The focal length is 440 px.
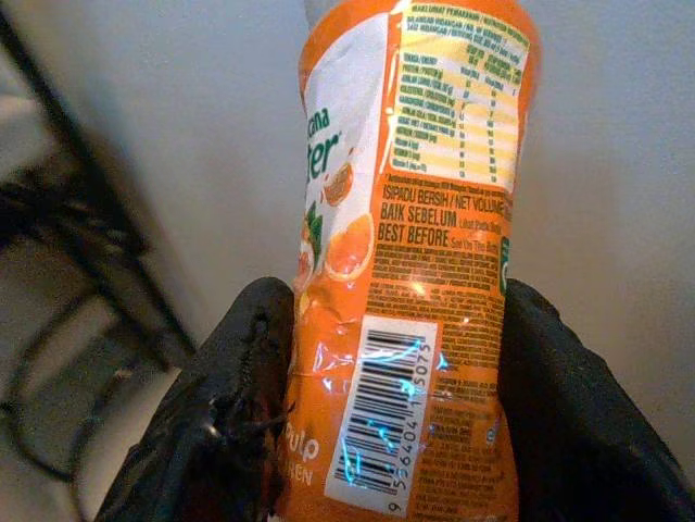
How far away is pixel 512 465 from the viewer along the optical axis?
0.07m

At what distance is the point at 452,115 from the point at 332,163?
2.2 cm

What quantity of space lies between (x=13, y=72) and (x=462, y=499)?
0.54 meters

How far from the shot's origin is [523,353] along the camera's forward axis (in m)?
0.07

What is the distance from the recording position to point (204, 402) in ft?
0.20

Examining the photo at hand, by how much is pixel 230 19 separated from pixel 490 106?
0.25m

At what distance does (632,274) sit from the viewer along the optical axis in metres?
0.23

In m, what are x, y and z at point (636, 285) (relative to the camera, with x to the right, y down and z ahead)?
(0.153, 0.015, 0.231)

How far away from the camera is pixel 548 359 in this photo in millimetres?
66

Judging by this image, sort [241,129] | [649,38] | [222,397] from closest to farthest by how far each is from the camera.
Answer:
[222,397]
[649,38]
[241,129]

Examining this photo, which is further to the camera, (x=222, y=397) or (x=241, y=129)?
(x=241, y=129)

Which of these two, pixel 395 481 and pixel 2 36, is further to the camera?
pixel 2 36

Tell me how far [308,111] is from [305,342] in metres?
0.04

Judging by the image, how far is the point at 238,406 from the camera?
61mm

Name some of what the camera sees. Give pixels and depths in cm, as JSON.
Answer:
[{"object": "bottle", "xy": [407, 250], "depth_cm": 6.9}]

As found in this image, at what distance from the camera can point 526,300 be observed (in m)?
0.08

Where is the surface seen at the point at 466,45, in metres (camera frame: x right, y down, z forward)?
(0.020, -0.036, 0.074)

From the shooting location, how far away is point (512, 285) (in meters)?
0.08
